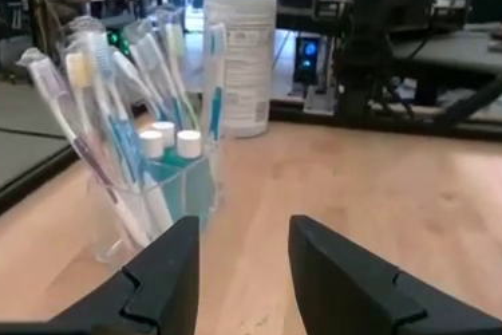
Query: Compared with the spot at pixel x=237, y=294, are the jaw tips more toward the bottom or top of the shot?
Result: Top.
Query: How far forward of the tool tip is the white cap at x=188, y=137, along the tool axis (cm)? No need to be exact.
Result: 29 cm.
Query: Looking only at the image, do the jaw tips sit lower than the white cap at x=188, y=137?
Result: Yes.
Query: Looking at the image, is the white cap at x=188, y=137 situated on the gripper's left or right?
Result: Left.
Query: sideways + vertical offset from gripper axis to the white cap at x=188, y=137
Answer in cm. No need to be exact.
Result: Left by 2 cm, then down by 7 cm.
